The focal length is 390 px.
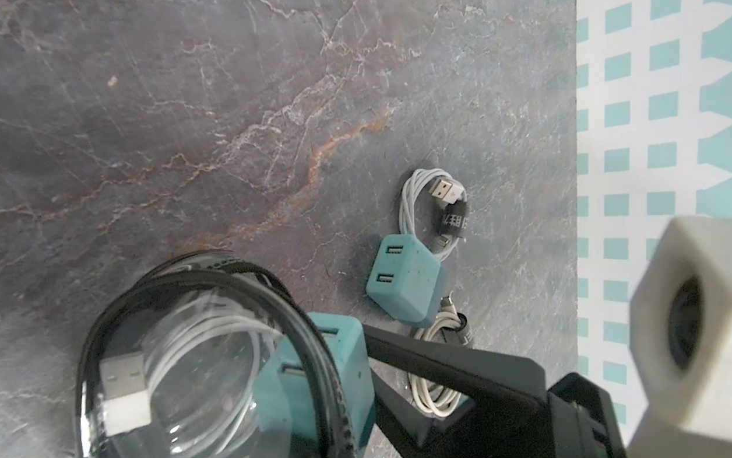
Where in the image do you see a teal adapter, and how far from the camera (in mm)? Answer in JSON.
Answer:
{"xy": [352, 363], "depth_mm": 126}

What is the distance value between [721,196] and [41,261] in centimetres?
70.5

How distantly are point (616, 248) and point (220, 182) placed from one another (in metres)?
0.631

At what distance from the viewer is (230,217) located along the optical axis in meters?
0.169

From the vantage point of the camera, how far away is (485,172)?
0.373 metres

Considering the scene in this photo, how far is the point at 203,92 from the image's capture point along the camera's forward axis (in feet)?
0.526

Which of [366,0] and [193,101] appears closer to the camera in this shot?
[193,101]

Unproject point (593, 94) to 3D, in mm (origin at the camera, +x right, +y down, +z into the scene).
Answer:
(326, -181, 632)

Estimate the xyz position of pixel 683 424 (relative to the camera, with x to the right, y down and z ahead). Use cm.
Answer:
(5.5, 3.2, 7.4)

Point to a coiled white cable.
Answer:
[204,400]

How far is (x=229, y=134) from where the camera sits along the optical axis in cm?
16.9

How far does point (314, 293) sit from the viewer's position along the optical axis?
208mm

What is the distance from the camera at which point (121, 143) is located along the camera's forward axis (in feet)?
0.441

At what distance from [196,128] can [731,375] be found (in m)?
0.168

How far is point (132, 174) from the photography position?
0.450 ft

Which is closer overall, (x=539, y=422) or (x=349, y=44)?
(x=539, y=422)

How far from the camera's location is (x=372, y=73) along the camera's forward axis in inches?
9.73

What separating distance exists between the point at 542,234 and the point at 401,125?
0.296 meters

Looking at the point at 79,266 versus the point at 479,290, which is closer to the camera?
the point at 79,266
